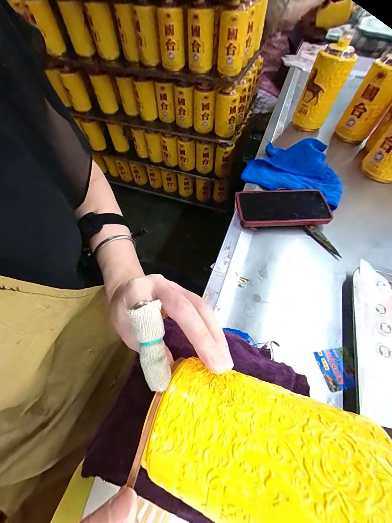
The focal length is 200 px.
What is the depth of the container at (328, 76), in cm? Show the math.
Edge pixels: (351, 32), (299, 129)
Real size ~ 28.7 cm
Size in the image = sqrt((351 - 299)**2 + (129 - 32)**2) = 110 px
Depth = focal length * real size / size in the image = 200 * 28.7 / 110 = 52.2 cm
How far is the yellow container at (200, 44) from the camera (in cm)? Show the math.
Edge pixels: (200, 7), (200, 74)
Real size ~ 22.5 cm
Size in the image = 74 - 7 = 67 px
Depth = focal length * real size / size in the image = 200 * 22.5 / 67 = 67.2 cm
